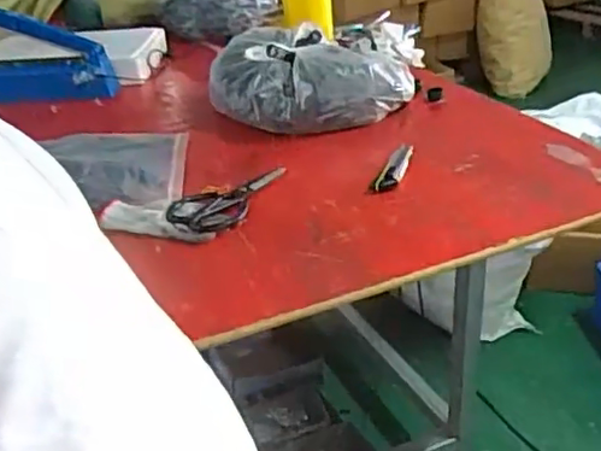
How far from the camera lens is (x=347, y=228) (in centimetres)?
97.5

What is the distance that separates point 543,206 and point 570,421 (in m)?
0.83

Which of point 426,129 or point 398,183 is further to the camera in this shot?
point 426,129

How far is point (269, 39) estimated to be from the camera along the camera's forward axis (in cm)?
131.5

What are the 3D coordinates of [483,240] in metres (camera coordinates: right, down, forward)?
(0.239, 0.020, 0.915)

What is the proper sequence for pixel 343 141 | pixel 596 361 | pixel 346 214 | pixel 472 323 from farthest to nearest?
pixel 596 361 → pixel 472 323 → pixel 343 141 → pixel 346 214

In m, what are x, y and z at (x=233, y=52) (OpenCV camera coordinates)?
(-0.127, -0.327, 1.346)

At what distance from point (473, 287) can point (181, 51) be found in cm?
96.9

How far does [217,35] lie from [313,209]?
40.28 inches

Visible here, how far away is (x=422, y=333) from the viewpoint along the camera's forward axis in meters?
1.90

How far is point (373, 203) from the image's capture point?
103.2cm

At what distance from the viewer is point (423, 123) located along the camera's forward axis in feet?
4.26

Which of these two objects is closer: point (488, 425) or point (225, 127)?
point (225, 127)

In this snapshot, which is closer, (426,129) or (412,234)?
(412,234)

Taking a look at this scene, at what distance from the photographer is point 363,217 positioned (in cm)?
100.0

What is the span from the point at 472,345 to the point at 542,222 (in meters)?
0.70

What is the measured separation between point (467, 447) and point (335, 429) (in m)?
0.30

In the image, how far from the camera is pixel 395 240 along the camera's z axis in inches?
37.10

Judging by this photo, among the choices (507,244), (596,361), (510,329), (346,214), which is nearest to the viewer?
(507,244)

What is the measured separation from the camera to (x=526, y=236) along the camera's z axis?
92.7 cm

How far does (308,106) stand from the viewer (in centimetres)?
125.6

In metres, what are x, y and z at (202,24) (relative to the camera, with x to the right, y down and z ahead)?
(-0.264, -0.542, 1.925)

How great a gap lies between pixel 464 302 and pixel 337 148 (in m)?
0.50
